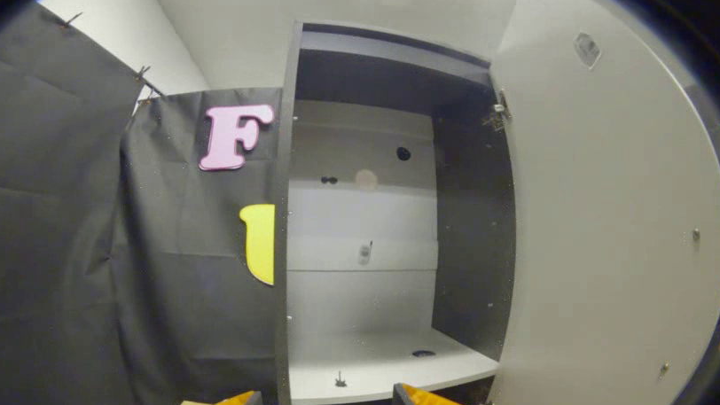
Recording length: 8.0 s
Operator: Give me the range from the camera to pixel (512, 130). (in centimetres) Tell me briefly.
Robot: In camera coordinates, pixel (512, 130) has a depth of 45.5cm.
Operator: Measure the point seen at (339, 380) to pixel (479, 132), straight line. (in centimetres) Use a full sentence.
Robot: A straight line from the point seen at (339, 380) to pixel (479, 132) would be 60.0cm long.
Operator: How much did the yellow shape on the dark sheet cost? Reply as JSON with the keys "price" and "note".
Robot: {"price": null, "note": "The photo can't show what it cost."}
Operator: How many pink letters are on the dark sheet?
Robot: Just one
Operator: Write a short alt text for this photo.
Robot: An open cabinet with a few small items inside, next to a dark sheet with a pink letter and a yellow shape on it.
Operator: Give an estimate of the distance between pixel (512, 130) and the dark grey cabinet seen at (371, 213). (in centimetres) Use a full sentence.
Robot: The estimated distance from the dark grey cabinet seen at (371, 213) to pixel (512, 130) is 38.4cm.
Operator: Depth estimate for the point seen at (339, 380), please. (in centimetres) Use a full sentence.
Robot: In camera coordinates, the point seen at (339, 380) has a depth of 35.8cm.
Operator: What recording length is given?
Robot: 8.0 s
